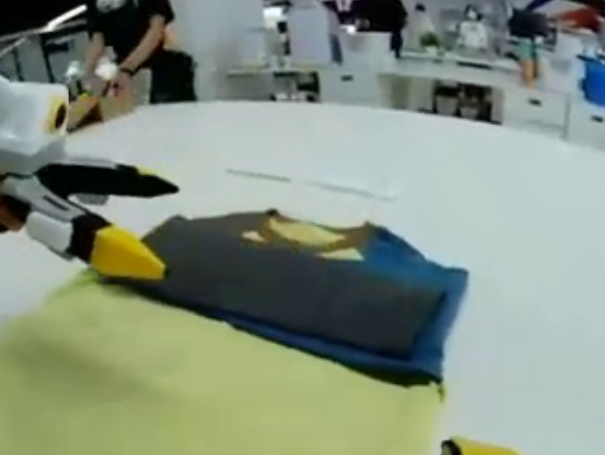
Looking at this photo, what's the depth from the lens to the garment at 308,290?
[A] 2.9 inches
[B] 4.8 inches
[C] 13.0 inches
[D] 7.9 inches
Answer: C
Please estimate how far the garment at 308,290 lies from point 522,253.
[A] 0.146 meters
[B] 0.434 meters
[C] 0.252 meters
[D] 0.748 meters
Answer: C
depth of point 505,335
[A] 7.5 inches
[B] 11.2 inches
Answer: B
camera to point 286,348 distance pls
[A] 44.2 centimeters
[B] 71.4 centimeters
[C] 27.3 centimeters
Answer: C
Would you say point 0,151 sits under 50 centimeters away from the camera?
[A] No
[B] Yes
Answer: B
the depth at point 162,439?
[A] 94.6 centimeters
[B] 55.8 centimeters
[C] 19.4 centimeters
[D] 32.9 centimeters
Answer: C
